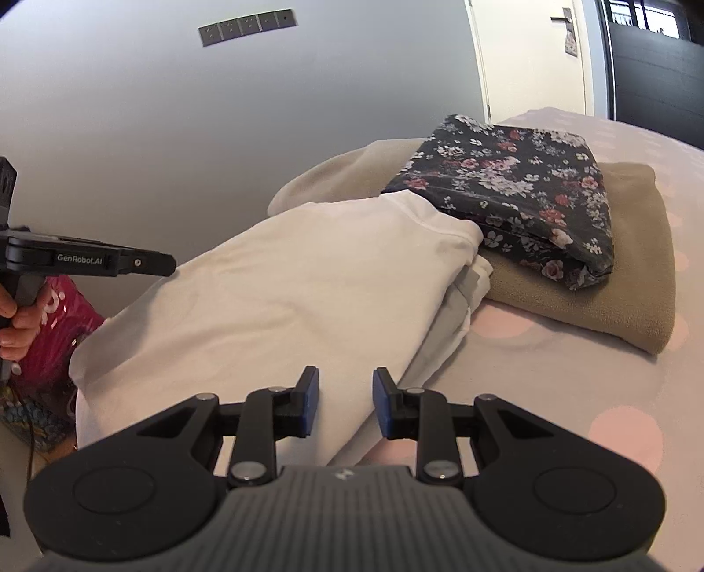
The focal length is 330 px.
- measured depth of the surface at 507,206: 0.241 m
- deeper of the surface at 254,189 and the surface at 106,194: the surface at 254,189
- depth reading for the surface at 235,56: 0.963 m
